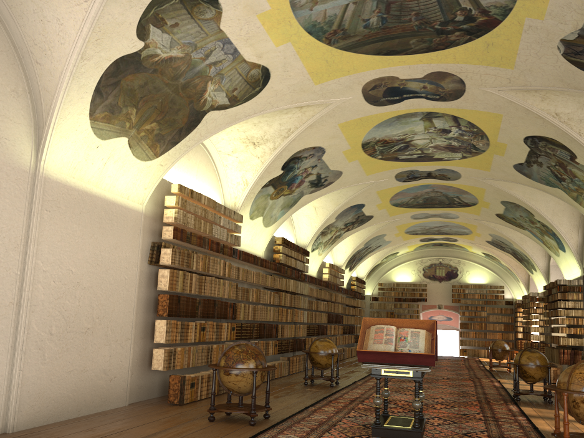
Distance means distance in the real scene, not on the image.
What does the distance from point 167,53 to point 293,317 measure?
1339 cm

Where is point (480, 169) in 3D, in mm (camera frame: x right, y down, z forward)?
(6470, -1705, 18963)

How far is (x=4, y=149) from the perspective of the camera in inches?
331

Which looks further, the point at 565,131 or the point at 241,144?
the point at 241,144

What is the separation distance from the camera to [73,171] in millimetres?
9750

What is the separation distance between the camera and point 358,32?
1083 cm

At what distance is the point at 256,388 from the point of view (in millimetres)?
10101

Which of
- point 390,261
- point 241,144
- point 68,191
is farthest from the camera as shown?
point 390,261

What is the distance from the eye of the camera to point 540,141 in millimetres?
14594

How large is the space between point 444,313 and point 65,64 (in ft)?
114

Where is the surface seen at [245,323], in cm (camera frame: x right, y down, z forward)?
(-136, 304, 1603)

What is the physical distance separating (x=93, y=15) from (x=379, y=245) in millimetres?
27080

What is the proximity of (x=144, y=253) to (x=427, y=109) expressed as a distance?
810 cm

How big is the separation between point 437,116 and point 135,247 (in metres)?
8.65

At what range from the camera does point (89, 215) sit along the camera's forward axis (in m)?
10.2

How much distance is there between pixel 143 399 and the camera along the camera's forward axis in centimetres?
1199

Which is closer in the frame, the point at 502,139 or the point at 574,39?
the point at 574,39

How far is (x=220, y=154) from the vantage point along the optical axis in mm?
15552

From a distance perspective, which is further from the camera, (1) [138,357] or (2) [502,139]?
(2) [502,139]

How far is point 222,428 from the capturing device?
9.24 m

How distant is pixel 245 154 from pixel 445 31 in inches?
262

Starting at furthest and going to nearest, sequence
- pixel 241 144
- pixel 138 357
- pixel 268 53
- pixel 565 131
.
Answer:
pixel 241 144 → pixel 565 131 → pixel 138 357 → pixel 268 53

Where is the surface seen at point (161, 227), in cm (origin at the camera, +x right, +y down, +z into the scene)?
(-304, 20, 1284)
